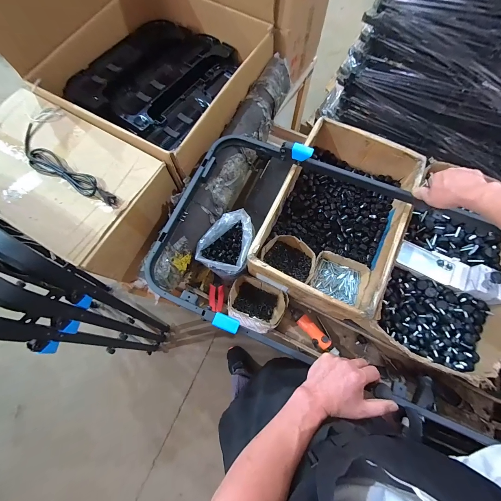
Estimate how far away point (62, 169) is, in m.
0.62
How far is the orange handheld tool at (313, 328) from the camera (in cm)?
74.8
